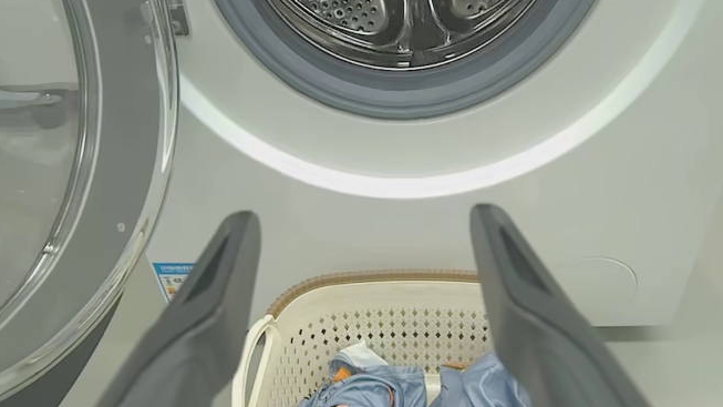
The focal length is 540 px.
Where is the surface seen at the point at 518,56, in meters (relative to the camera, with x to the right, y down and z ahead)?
(0.138, -0.129, 0.473)

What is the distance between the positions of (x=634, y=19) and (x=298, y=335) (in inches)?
17.08

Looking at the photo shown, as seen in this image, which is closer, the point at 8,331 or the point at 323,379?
the point at 8,331

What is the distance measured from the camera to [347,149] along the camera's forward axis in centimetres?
53.6

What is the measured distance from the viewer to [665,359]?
0.638 meters

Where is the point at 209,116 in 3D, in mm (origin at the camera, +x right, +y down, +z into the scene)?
(-144, -82, 514)

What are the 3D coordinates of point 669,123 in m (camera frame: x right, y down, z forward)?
(0.273, -0.070, 0.480)

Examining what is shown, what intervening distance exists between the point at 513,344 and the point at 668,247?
55.7 centimetres

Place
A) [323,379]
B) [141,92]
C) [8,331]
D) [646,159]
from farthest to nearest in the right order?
[323,379] → [646,159] → [141,92] → [8,331]

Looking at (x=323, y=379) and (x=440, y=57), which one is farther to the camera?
(x=323, y=379)

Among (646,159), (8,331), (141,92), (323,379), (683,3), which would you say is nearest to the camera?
(8,331)

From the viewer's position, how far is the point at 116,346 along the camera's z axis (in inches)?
27.50

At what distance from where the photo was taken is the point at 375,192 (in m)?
0.545

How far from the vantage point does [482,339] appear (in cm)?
60.3

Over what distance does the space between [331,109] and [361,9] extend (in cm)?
26.8

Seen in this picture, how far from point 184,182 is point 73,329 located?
1.083 feet

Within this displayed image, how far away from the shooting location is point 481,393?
20.09 inches

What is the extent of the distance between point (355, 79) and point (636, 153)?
0.872 feet

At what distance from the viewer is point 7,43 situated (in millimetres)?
275

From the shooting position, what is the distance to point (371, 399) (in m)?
0.536

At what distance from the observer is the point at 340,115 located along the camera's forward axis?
0.517 m

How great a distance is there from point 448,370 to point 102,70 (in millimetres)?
435

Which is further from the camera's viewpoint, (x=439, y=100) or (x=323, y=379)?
(x=323, y=379)
